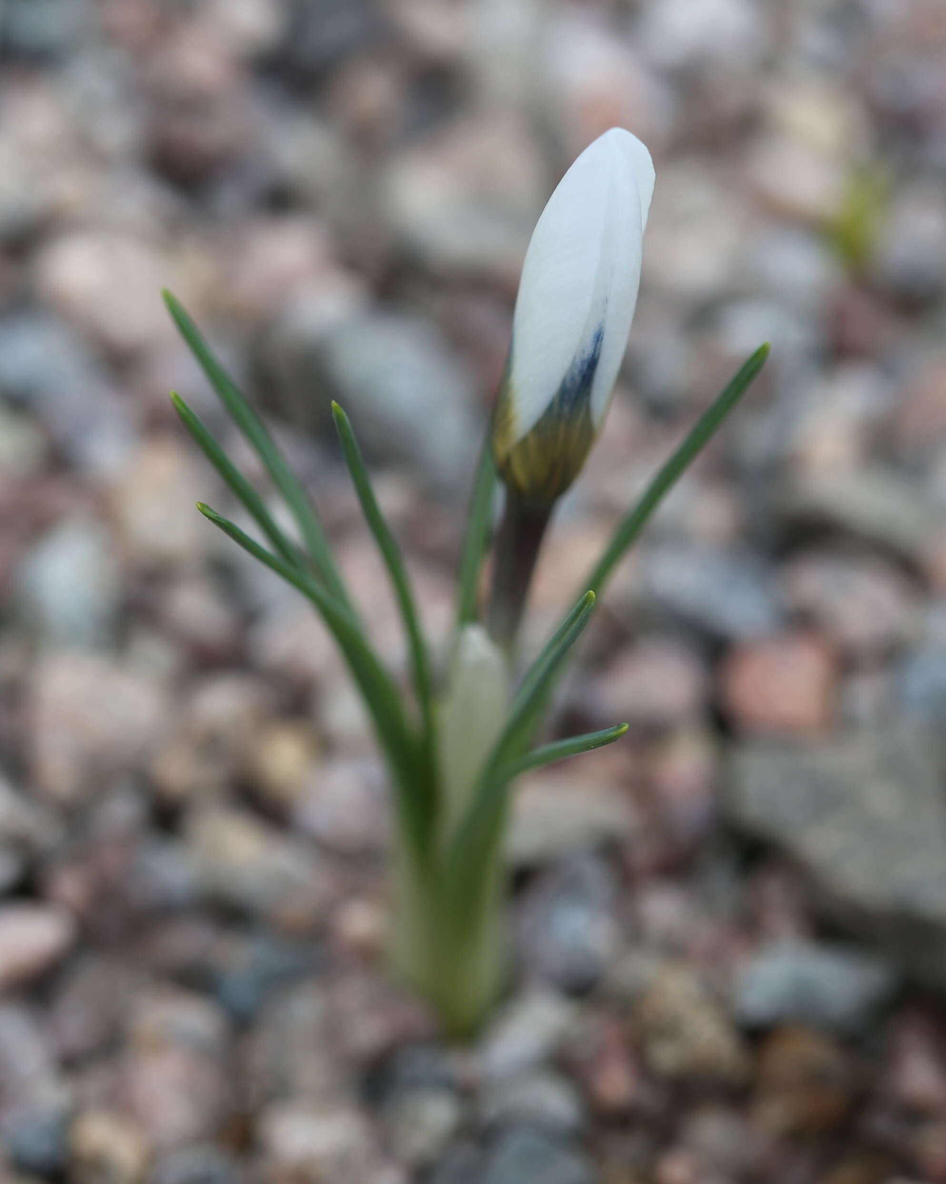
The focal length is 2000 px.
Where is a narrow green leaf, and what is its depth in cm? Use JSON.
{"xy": [399, 591], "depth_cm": 17.1}
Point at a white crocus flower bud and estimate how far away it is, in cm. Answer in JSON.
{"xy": [574, 316], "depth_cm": 14.8}
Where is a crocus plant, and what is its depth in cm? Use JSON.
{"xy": [478, 668], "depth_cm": 17.5}
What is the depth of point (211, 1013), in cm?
19.5
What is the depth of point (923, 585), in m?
0.250
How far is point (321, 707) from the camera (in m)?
0.228
